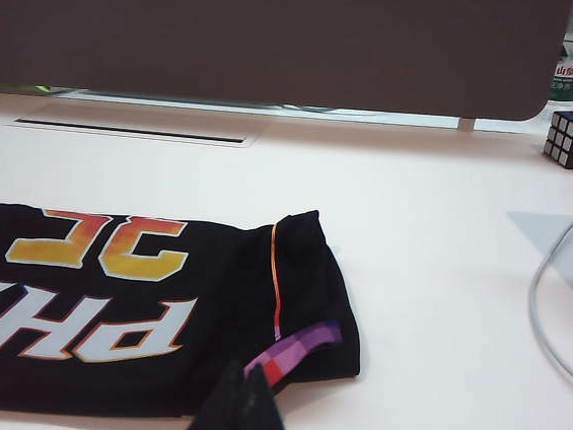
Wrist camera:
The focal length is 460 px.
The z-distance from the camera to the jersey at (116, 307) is 13in.
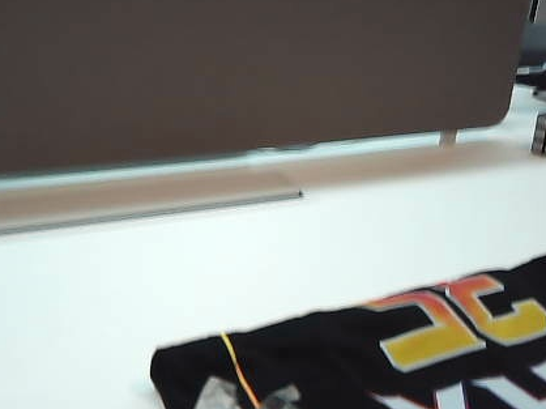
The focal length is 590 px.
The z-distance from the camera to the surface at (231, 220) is 25in.
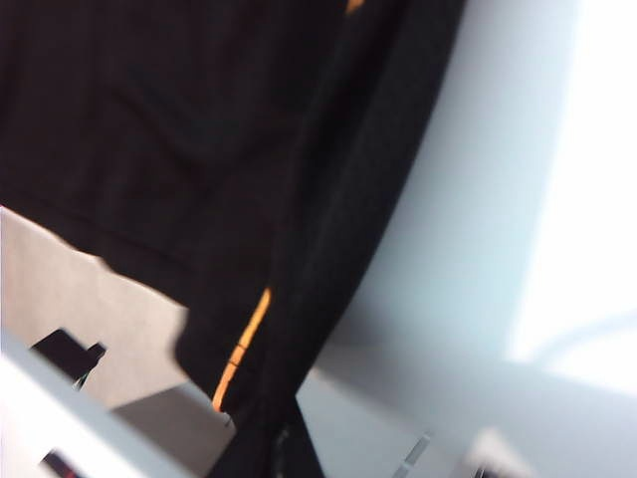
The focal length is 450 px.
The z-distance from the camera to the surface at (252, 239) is 8in.
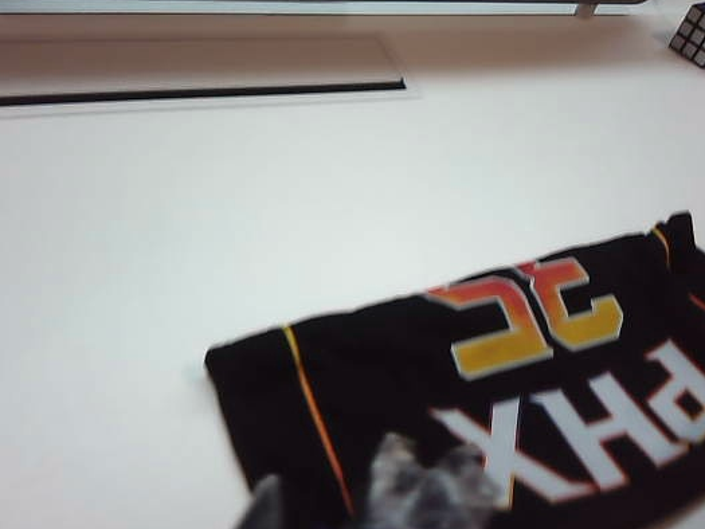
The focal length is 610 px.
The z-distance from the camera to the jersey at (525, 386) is 16in.
